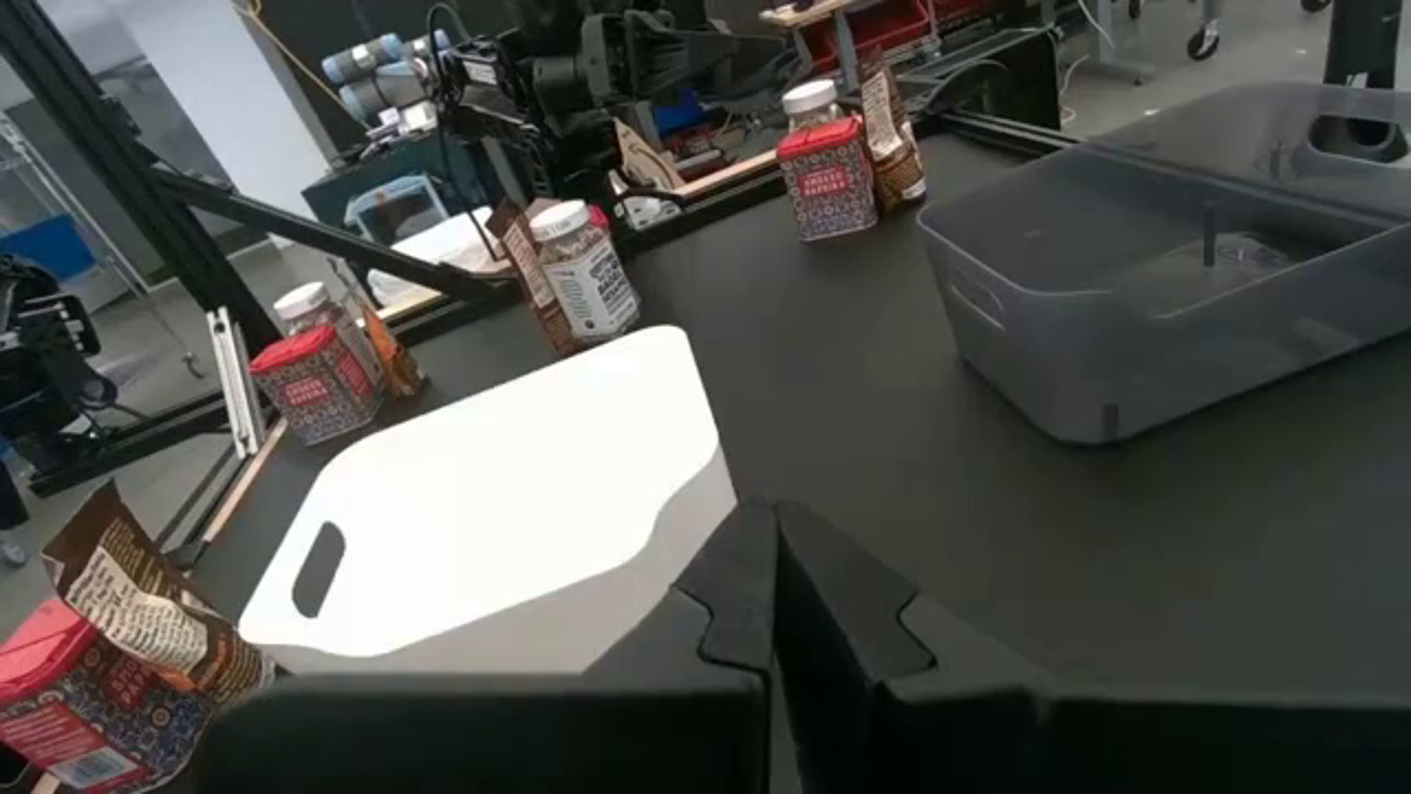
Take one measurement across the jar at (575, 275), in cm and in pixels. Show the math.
True size ≈ 5.4 cm
Edge pixels: (552, 286), (616, 256)
Apparent size = √((616 - 552)² + (286 - 256)²) = 71 px
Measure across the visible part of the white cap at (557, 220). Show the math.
True size ≈ 4.3 cm
Edge pixels: (531, 230), (587, 210)
Apparent size = √((587 - 531)² + (230 - 210)²) = 59 px
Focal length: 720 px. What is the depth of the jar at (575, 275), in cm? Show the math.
Depth = focal length · true size / apparent size = 720 · 5.4 / 71 = 54.8 cm
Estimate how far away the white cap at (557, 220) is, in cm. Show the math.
Depth = focal length · true size / apparent size = 720 · 4.3 / 59 = 52.5 cm
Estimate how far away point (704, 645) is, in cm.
6.2
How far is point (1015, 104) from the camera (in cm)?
246.7
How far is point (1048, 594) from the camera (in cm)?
26.2
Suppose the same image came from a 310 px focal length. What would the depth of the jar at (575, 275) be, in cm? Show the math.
Depth = focal length · true size / apparent size = 310 · 5.4 / 71 = 23.6 cm
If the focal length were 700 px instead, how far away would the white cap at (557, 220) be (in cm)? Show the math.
Depth = focal length · true size / apparent size = 700 · 4.3 / 59 = 51.0 cm
